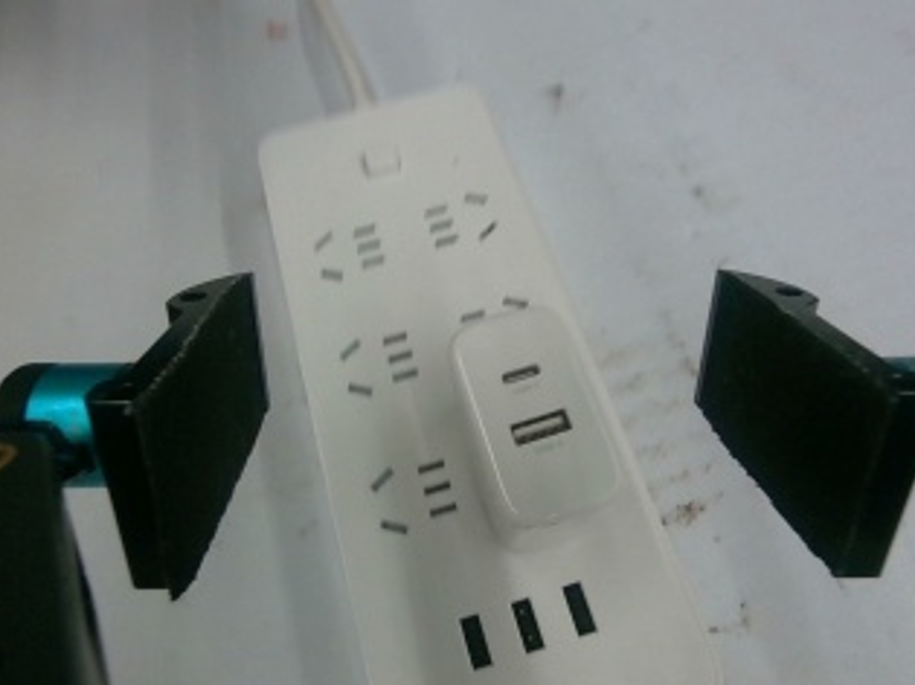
**Is the power strip the wrong answer to 'which is more to the left in this image, the power strip or the white charger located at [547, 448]?'**
No.

**Which side edge of the image is the white charger not nearer to than the power strip, left or right?**
Left.

